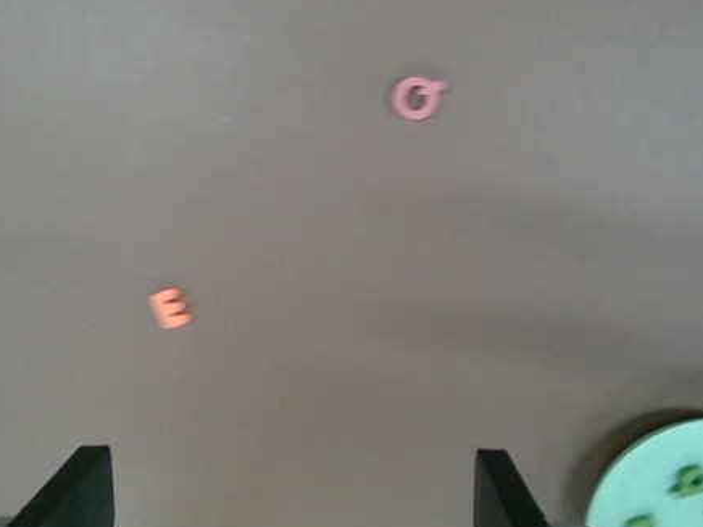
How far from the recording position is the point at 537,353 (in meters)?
0.537

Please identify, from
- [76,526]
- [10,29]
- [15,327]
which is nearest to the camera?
[76,526]

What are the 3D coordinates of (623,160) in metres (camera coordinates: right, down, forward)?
(0.216, -0.082, 0.500)

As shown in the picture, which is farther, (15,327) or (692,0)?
(15,327)

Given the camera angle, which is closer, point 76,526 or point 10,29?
point 76,526

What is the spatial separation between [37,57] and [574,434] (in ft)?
1.782

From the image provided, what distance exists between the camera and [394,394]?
1.778ft

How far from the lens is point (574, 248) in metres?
0.516

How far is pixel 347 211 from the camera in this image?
505 mm

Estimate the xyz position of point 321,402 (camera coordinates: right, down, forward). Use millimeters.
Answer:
(-26, 119, 542)

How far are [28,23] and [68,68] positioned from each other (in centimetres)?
4.4

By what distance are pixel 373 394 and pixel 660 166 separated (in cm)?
29.9

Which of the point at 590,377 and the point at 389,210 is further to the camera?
the point at 590,377

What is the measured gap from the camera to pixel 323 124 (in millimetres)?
488

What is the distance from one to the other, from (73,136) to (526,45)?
36.1 centimetres

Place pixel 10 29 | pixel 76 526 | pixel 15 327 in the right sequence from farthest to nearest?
pixel 15 327 → pixel 10 29 → pixel 76 526

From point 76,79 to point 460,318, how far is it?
0.363 m

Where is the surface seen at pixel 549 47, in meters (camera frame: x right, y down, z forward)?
(0.151, -0.166, 0.479)

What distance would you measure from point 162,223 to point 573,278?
34.1cm

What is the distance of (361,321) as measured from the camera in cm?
52.6

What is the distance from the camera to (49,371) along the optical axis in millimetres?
531

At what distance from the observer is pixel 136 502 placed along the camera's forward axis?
1.844 ft

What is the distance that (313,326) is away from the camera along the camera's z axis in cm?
52.6
